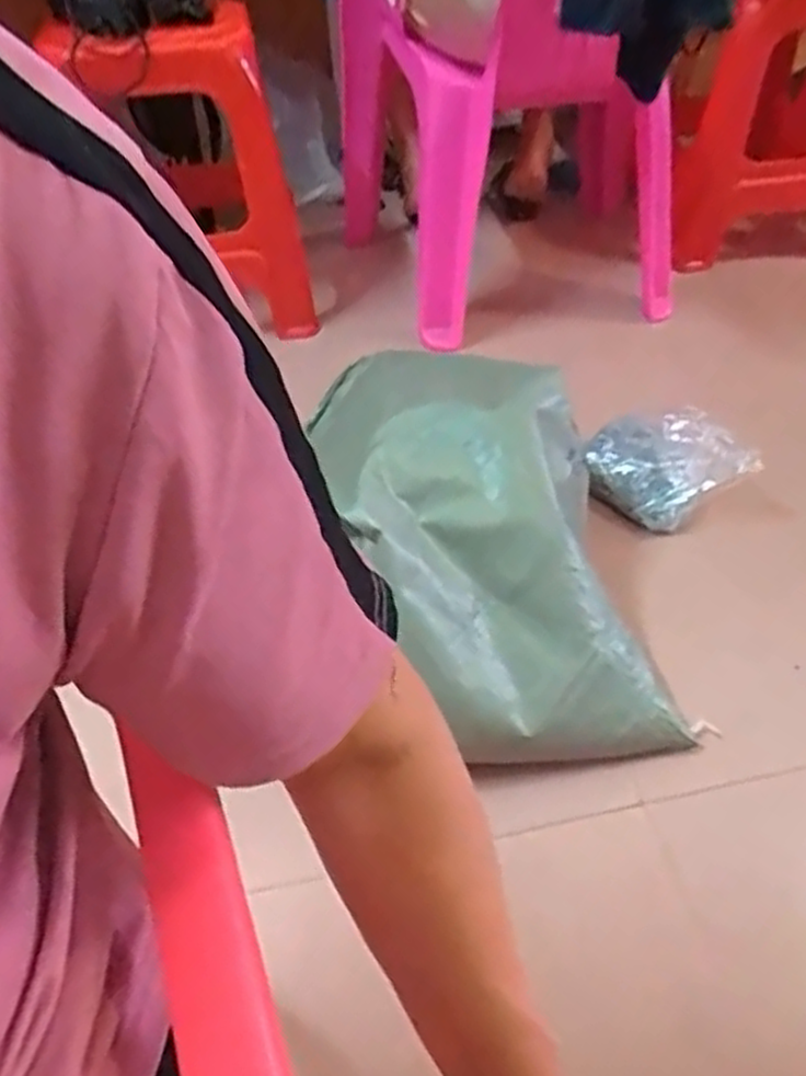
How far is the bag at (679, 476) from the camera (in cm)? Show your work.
Edge pixels: (586, 467), (761, 467)
True span ≈ 24.1 cm
Span in pixels = 761 − 586 = 175 px
Focal length ≈ 810 px
Distance from the camera = focal length × true span / span in pixels = 810 × 24.1 / 175 = 111.5 cm
